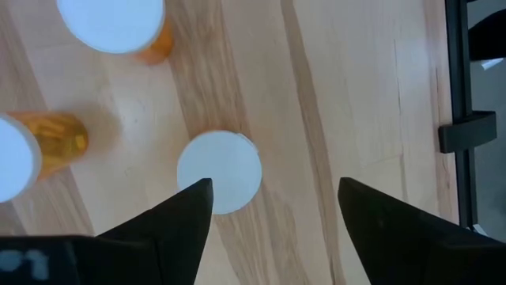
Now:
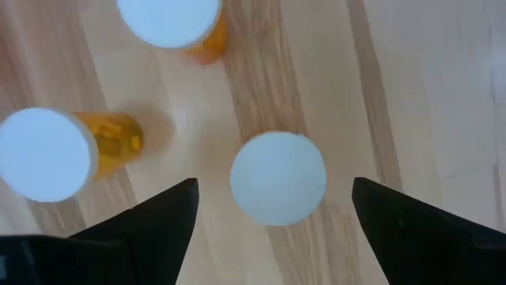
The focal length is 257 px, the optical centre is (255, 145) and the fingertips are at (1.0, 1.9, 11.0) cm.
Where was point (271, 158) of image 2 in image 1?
[213, 155]
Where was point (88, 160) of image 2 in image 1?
[31, 161]
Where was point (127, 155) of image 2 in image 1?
[71, 154]
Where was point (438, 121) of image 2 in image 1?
[359, 119]
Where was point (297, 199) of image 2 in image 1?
[237, 190]
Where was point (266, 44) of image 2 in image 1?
[210, 48]
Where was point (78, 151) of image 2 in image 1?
[20, 154]
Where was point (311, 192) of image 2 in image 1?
[249, 184]
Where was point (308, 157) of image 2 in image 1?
[246, 154]
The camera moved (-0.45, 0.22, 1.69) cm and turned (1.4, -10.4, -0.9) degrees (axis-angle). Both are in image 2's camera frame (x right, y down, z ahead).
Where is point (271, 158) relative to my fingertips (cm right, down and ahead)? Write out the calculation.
In image 1: (213, 155)
Lens distortion: small, but there's too little parallax to triangulate reliably
Depth ~ 11.7 cm
Right of the camera = (x - centre x) * depth / focal length = (271 - 255) * 11.7 / 257 = 0.7 cm
Down from the camera = (y - centre y) * depth / focal length = (158 - 145) * 11.7 / 257 = 0.6 cm
From the fingertips = (right, down, depth) - fingertips = (0.7, 0.6, 11.7) - (1.0, 1.9, 11.0) = (-0.3, -1.3, 0.7) cm
Between the fingers? maybe
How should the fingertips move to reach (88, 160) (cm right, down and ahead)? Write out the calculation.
In image 1: (31, 161)
Lens distortion: small, but there's too little parallax to triangulate reliably
Depth ~ 11.7 cm
Right of the camera = (x - centre x) * depth / focal length = (88 - 255) * 11.7 / 257 = -7.6 cm
Down from the camera = (y - centre y) * depth / focal length = (160 - 145) * 11.7 / 257 = 0.7 cm
From the fingertips = (right, down, depth) - fingertips = (-7.6, 0.7, 11.7) - (1.0, 1.9, 11.0) = (-8.6, -1.2, 0.7) cm
Between the fingers? no
